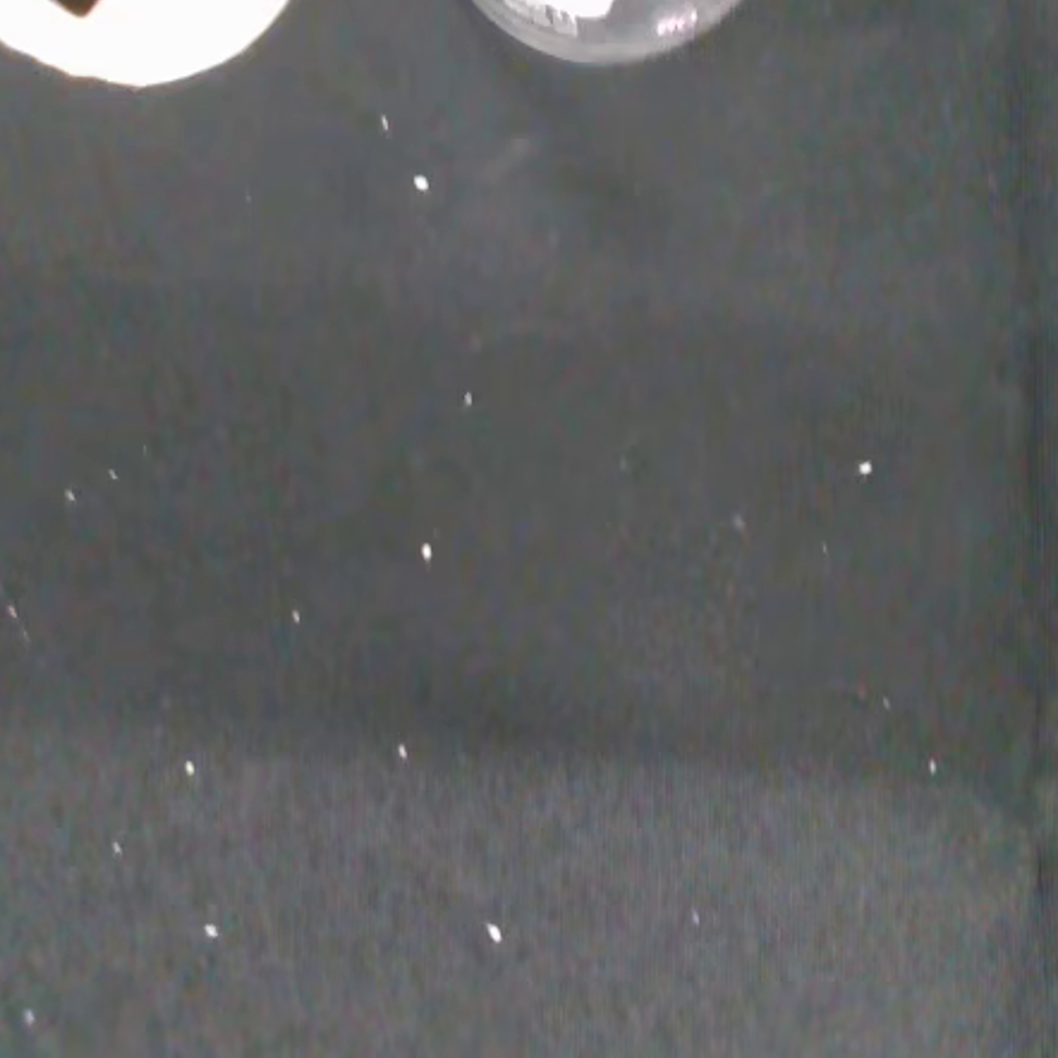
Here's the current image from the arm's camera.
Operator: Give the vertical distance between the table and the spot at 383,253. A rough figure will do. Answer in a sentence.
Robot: Its height is 0 centimeters.
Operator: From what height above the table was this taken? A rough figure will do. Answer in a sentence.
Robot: The camera is at 19 centimeters.
